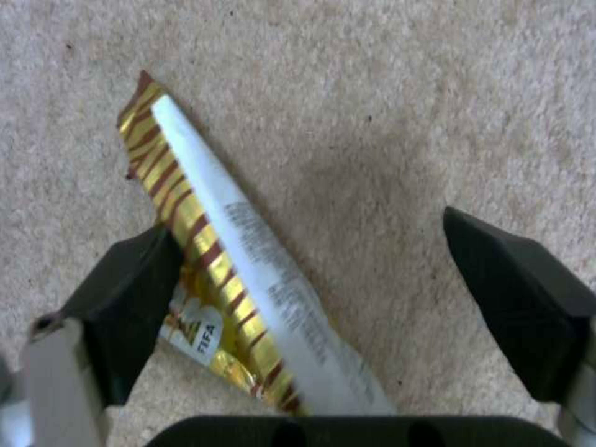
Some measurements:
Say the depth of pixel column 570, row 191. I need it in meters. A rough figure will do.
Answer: That's 0.12 meters.
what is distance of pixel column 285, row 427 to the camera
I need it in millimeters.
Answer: It's 51 millimeters away.
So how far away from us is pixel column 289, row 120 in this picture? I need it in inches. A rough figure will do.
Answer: It's about 5 inches away.
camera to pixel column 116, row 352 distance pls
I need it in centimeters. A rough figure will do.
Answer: About 7 centimeters.
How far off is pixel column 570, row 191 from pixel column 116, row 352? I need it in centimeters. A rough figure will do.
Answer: About 16 centimeters apart.
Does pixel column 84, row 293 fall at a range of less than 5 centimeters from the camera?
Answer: nope
